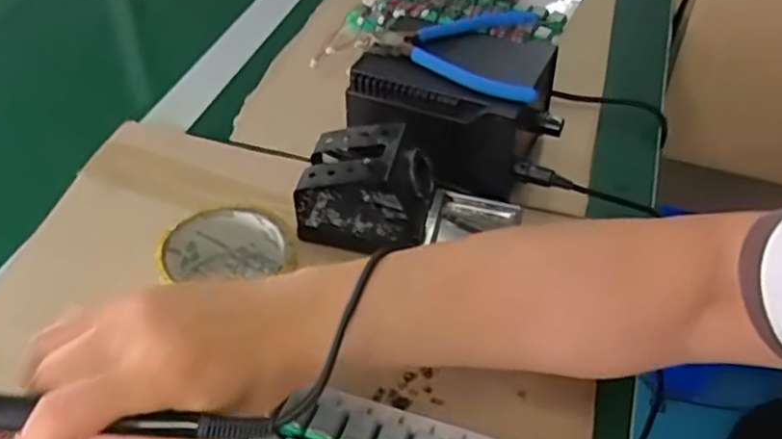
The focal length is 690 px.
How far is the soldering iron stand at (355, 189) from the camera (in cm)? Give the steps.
Edge pixels: (293, 191), (434, 191)
True size ~ 10.1 cm
Size in the image = 434 - 293 = 141 px
Distance from the camera = focal length * true size / size in the image = 690 * 10.1 / 141 = 49.4 cm
